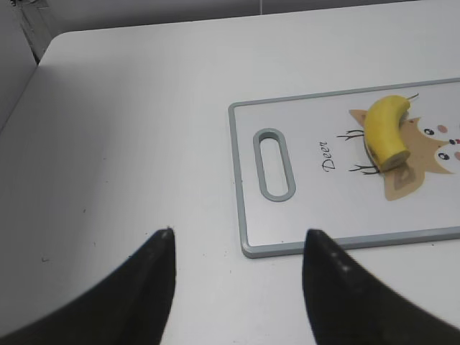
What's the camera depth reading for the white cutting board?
36.2cm
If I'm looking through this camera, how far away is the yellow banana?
37.9cm
